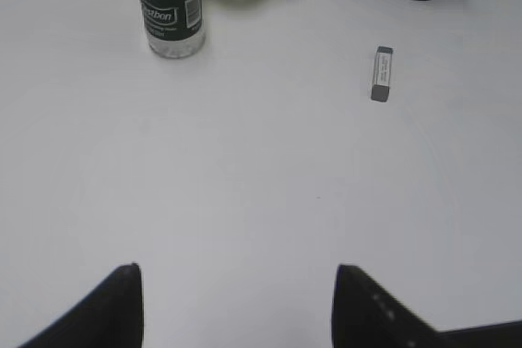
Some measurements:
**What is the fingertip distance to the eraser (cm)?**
Approx. 37.0 centimeters

